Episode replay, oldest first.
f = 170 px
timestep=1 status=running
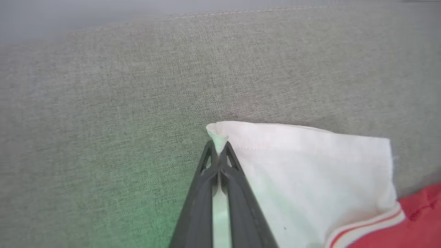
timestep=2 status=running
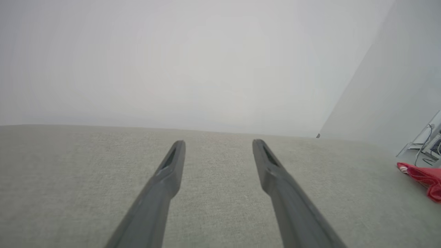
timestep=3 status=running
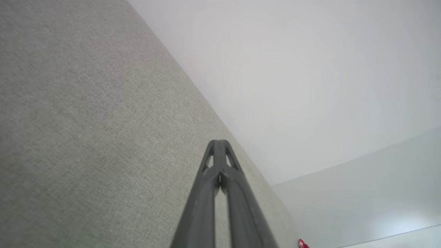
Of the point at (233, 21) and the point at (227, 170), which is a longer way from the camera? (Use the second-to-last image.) Of the two, the point at (233, 21) and the point at (227, 170), the farther is the point at (233, 21).
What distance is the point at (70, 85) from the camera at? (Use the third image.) The image puts the point at (70, 85) at a depth of 15.0 centimetres.
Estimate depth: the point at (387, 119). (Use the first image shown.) From the look of it, the point at (387, 119) is 15.6 centimetres from the camera.
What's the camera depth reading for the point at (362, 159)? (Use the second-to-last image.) Seen from the camera, the point at (362, 159) lies at a depth of 37.1 centimetres.
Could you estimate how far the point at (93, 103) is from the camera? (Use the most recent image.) The image puts the point at (93, 103) at a depth of 16.0 centimetres.
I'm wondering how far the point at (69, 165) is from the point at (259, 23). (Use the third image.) The distance from the point at (259, 23) to the point at (69, 165) is 48.3 centimetres.
